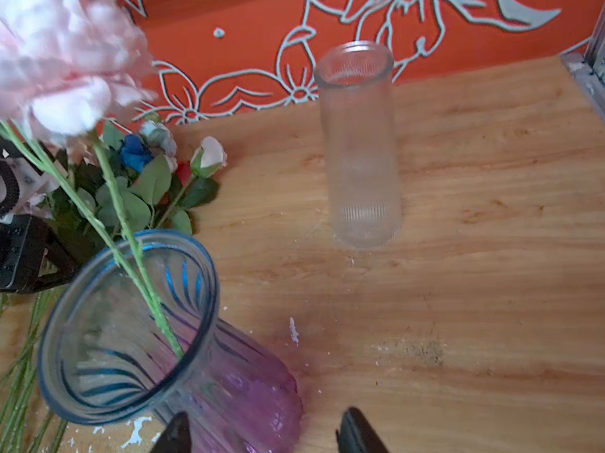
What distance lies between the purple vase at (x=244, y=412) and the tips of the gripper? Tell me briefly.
Looks like 16.8 cm.
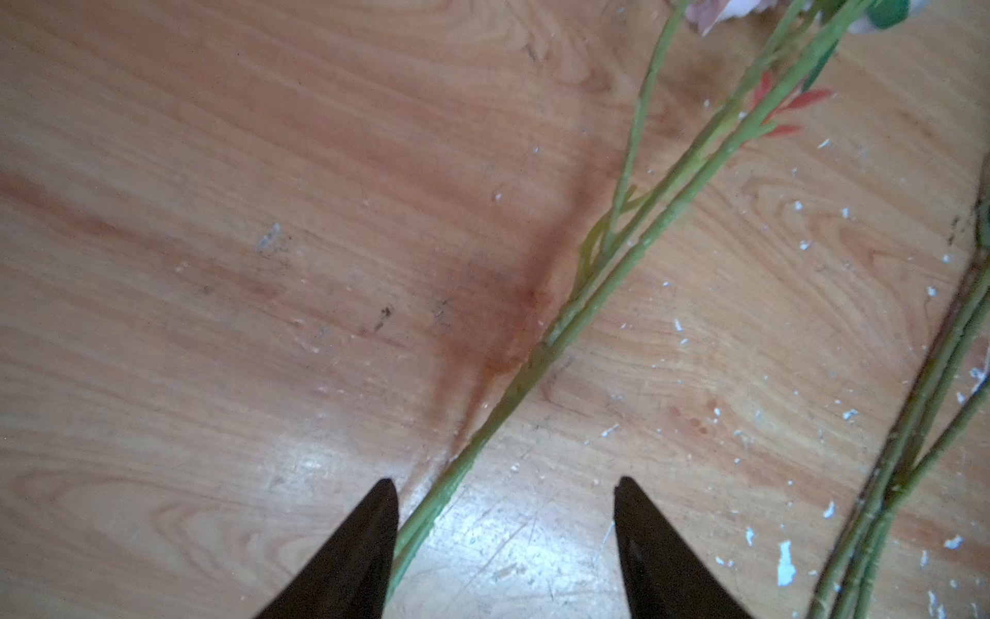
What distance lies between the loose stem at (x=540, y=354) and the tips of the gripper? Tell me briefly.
Looks like 6.1 cm.
